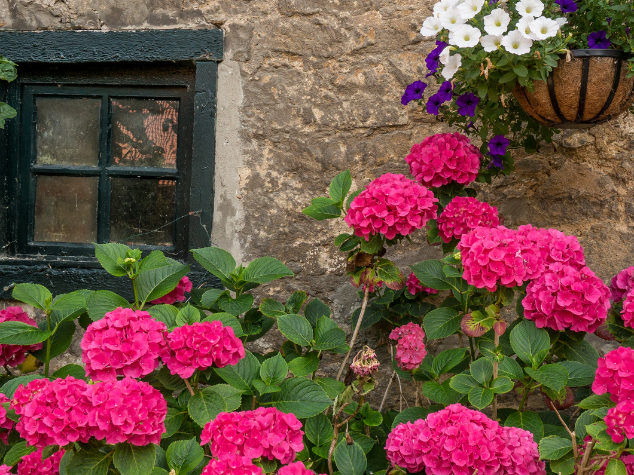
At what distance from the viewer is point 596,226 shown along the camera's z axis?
216 centimetres

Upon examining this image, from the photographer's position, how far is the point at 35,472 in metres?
1.27

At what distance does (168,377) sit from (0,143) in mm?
1510

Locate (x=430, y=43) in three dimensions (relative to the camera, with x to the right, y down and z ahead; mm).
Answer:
(404, -693, 2203)

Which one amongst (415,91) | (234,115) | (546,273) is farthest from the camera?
(234,115)

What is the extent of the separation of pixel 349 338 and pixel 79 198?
3.93 feet

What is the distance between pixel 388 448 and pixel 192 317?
0.55 meters

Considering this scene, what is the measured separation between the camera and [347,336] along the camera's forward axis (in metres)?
2.24

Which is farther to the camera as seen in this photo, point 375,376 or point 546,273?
point 375,376

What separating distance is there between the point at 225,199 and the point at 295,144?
1.07 ft

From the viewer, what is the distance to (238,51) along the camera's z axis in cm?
226

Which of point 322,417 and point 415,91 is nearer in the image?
point 322,417

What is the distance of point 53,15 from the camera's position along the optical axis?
7.59ft

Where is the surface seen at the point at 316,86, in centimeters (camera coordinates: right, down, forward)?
(0, -55, 225)

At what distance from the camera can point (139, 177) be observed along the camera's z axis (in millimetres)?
2434

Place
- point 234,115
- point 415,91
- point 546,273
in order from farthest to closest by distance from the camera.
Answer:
point 234,115 > point 415,91 > point 546,273

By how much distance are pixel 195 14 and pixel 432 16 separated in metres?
0.86

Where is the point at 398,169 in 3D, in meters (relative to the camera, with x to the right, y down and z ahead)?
(0.29, -0.24, 2.24)

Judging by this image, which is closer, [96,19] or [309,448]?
[309,448]

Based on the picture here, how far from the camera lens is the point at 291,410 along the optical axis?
4.74ft

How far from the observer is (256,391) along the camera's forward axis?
151 cm

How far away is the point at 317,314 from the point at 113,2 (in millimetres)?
1402

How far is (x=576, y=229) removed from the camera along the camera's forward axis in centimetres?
218
